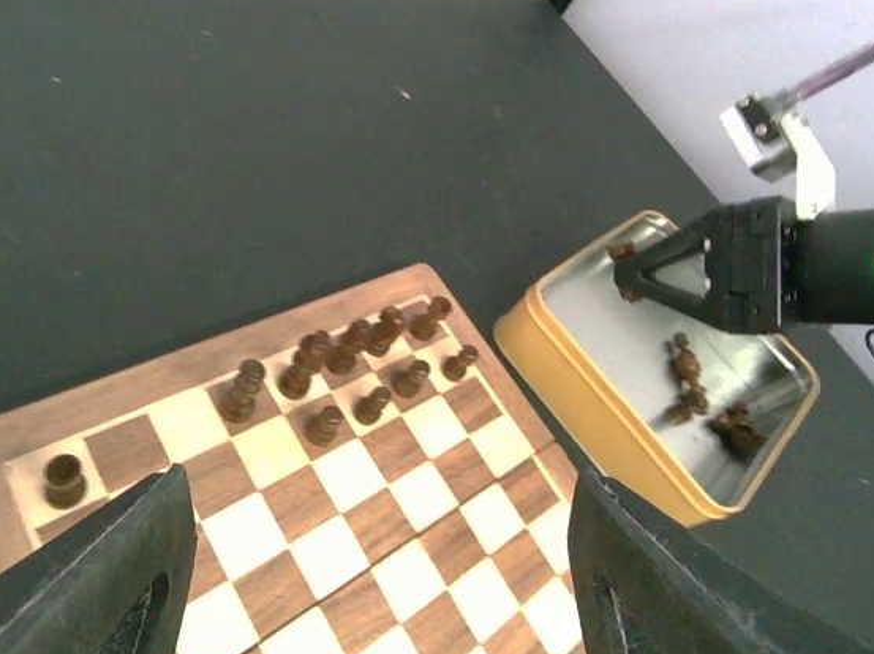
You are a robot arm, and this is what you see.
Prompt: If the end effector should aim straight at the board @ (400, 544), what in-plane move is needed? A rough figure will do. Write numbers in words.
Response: Right one centimetre, down eighteen centimetres

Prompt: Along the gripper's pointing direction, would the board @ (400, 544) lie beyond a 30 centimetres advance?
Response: No

